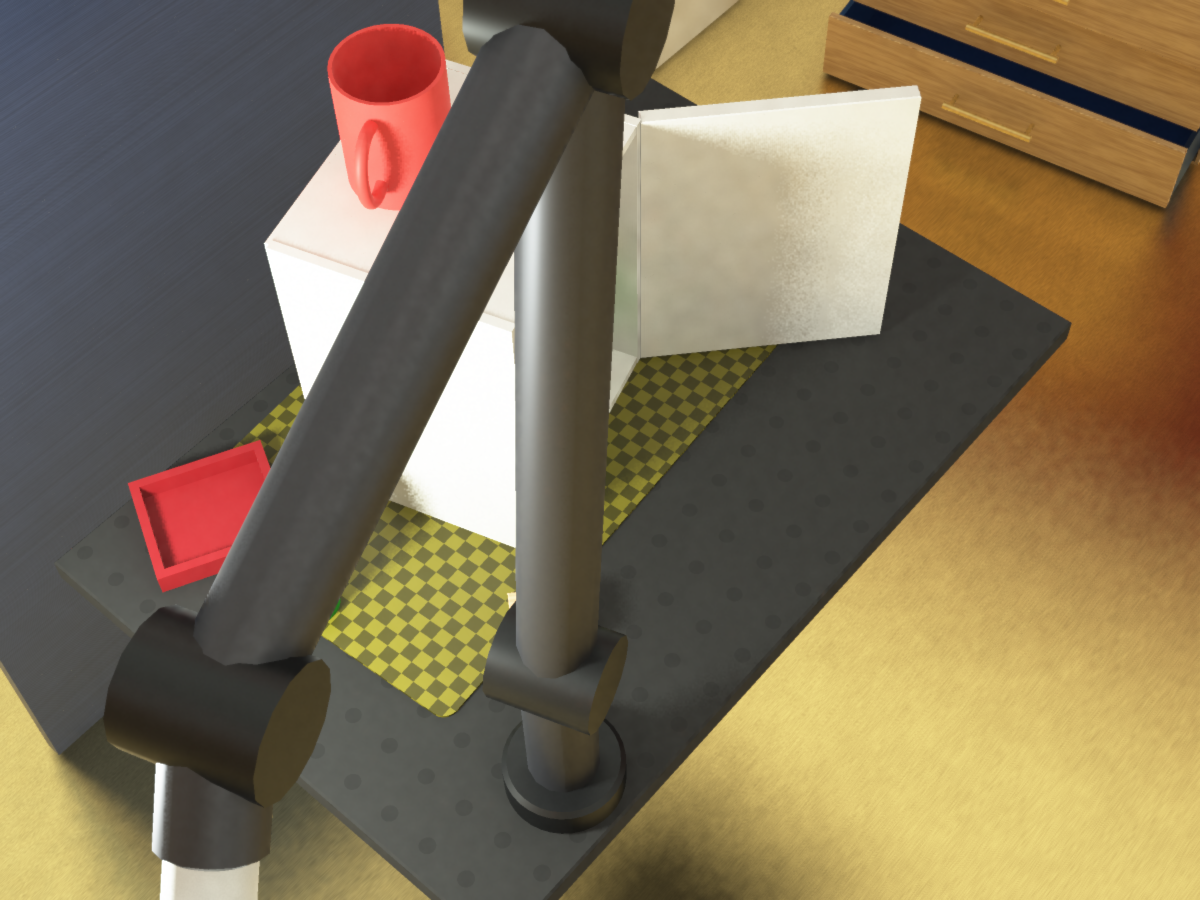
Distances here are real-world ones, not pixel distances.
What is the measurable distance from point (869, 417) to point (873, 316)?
95 millimetres

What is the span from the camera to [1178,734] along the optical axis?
224.5cm

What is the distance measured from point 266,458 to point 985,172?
163.3 cm

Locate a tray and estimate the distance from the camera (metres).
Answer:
(198, 512), 1.513 metres

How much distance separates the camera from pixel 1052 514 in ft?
8.002

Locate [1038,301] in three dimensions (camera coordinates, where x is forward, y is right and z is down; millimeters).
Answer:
(2657, 658, -223)

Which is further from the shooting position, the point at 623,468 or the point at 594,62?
the point at 623,468

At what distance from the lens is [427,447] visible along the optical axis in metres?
1.421

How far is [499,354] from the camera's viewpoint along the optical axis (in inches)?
50.08

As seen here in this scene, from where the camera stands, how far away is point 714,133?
1.379 m

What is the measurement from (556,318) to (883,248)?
0.642 metres

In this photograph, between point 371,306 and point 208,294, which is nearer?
point 371,306

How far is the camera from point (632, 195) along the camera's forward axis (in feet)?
4.671

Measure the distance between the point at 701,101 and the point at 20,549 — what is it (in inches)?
55.98

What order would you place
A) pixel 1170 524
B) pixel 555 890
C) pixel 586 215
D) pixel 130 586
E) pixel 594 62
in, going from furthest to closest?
pixel 1170 524
pixel 130 586
pixel 555 890
pixel 586 215
pixel 594 62

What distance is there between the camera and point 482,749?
1.387 metres

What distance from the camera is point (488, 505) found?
145.3 centimetres

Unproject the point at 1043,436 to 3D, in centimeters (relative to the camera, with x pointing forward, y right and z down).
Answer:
(251.5, 63.0, -1.9)
